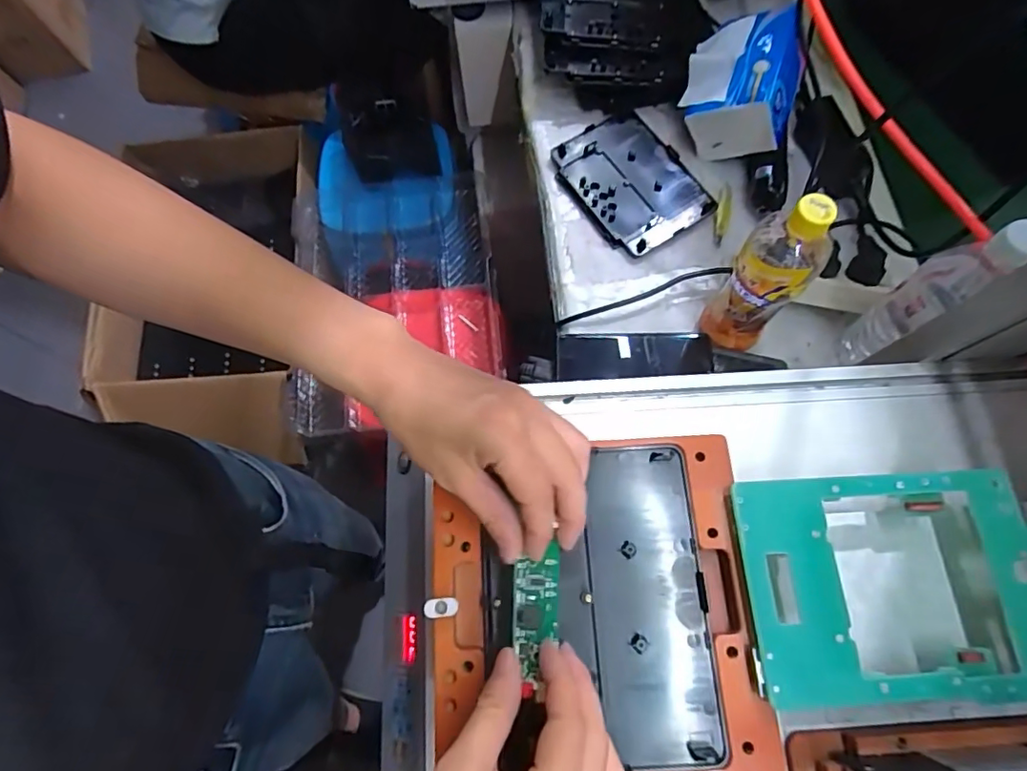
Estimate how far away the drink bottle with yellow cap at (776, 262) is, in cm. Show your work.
Edges: (834, 201), (708, 336)
Actual size: about 17.8 cm
Size in the image = sqrt((834 - 708)^2 + (336 - 201)^2) = 185 px
Focal length: about 540 px
Depth = focal length * actual size / size in the image = 540 * 17.8 / 185 = 52.0 cm
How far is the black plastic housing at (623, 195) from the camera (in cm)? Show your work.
Edges: (586, 128), (674, 235)
Actual size: about 17.4 cm
Size in the image = sqrt((674 - 586)^2 + (235 - 128)^2) = 139 px
Depth = focal length * actual size / size in the image = 540 * 17.4 / 139 = 67.6 cm
